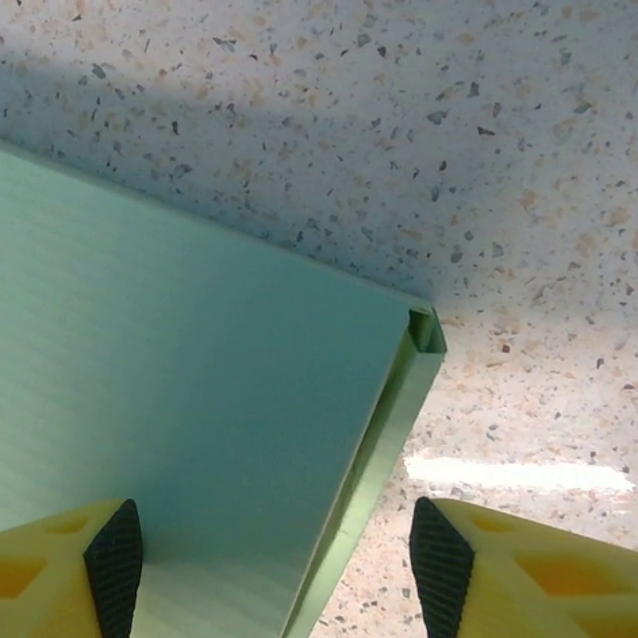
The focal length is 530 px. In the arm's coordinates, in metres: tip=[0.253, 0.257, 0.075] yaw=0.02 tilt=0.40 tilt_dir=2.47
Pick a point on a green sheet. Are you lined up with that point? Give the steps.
Green sheet: pixel (58, 344)
Spot straight below the gripper: (289, 505)
Gap right in the image ≈ -0.052 m
Gap up in the image ≈ 0.027 m
Image right, in the arm's axes = (cos(yaw), sin(yaw)) = (cos(0.02), sin(0.02)) = (1.000, 0.020)
Image up, in the arm's axes = (-sin(yaw), cos(yaw)) = (-0.020, 1.000)
Move = gap right × image right + gap up × image up = -0.052 × (1.000, 0.020) + 0.027 × (-0.020, 1.000) = (-0.053, 0.026) m
New position = tip + move = (0.253, 0.257) + (-0.053, 0.026) = (0.200, 0.283) m
Distance to move = √((-0.053)² + 0.026²) = 0.059 m
Lined up (within 0.02 m)? 0.059 ≥ 0.02, so no
